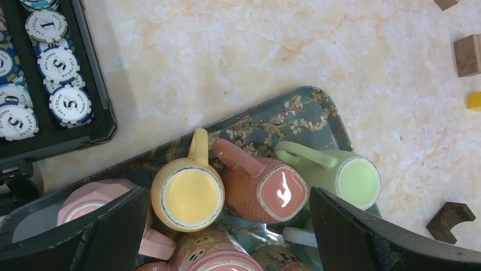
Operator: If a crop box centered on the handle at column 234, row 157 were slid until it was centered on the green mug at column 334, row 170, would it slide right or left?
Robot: right
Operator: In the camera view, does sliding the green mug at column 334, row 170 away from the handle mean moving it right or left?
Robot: right
